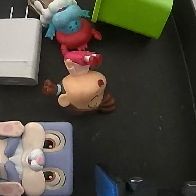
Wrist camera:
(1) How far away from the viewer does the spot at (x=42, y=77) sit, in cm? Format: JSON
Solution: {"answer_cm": 18}
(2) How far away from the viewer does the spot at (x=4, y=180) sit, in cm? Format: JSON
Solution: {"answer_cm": 12}
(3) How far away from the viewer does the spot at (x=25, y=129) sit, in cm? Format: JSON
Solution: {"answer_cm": 12}
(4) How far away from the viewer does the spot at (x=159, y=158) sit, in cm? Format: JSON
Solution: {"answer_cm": 17}
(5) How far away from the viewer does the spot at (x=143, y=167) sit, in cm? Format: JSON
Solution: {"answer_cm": 17}
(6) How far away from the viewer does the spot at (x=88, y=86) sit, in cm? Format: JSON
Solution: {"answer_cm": 15}
